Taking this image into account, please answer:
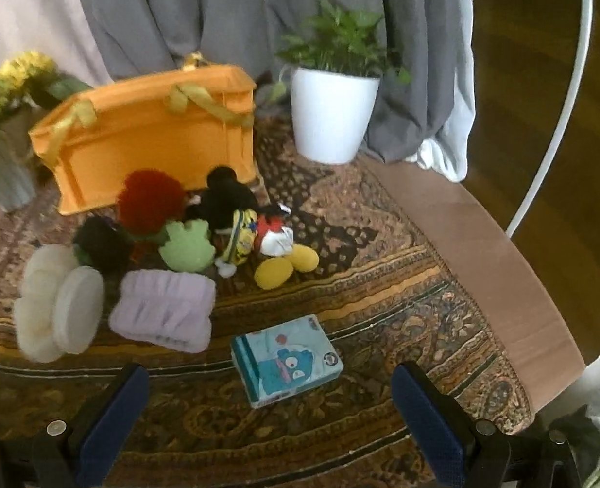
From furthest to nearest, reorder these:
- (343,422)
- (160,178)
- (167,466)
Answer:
(160,178), (343,422), (167,466)

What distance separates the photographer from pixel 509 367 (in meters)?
0.241

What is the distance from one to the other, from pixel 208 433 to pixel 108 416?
0.147 m

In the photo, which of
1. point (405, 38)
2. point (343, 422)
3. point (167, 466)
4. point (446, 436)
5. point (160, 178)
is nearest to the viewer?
point (446, 436)

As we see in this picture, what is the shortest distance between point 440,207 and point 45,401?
1.834ft

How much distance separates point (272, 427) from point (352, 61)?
450 millimetres

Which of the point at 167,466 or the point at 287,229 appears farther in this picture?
the point at 287,229

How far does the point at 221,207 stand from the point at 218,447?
22.4 cm

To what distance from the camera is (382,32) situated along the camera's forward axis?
1.330 feet

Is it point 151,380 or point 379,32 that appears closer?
point 151,380

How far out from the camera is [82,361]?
0.657 ft

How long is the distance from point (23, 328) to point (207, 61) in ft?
1.525

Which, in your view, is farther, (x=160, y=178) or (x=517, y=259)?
(x=517, y=259)

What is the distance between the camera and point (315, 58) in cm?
37.8

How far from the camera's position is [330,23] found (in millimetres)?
336

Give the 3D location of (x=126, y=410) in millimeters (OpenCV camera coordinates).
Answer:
(-56, 53, 74)

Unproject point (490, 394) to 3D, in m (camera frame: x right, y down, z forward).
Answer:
(0.189, 0.136, 0.218)

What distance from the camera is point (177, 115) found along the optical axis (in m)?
0.306

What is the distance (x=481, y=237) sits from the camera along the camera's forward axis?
1.309ft

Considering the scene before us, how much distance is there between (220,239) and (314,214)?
13.5 cm

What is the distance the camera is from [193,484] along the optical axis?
0.149 metres

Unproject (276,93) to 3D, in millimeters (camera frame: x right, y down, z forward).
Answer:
(-30, -226, 406)

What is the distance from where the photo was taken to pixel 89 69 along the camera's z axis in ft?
1.312
